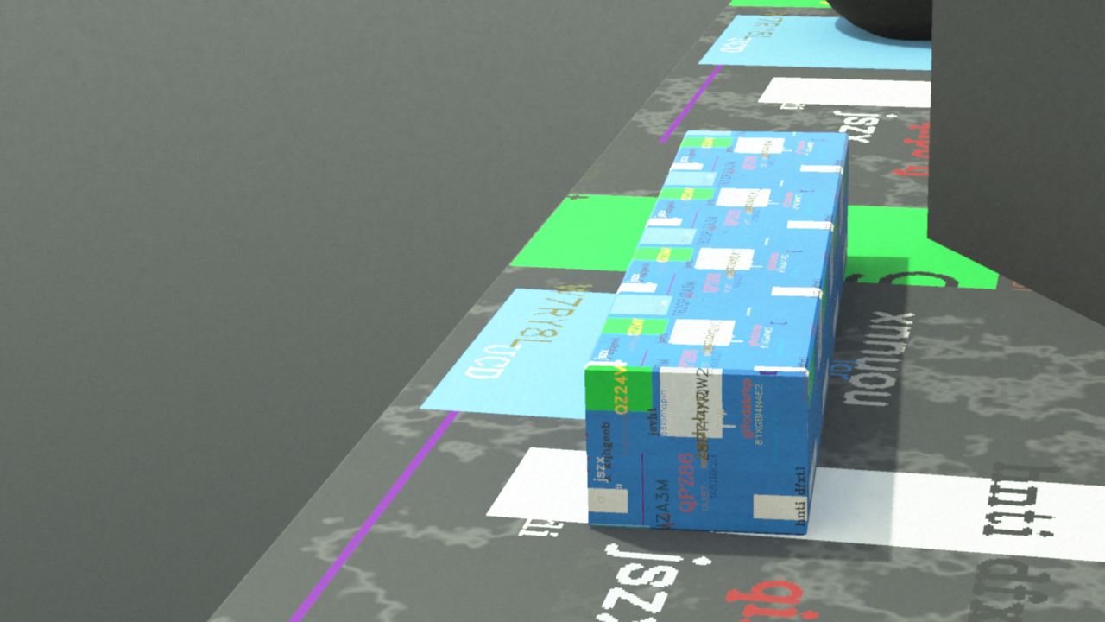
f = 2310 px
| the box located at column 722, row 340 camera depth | 480mm |
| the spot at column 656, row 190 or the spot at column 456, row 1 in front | the spot at column 656, row 190 |
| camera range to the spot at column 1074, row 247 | 596mm |
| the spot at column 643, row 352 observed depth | 475mm |
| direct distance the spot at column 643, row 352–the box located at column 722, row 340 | 18mm |
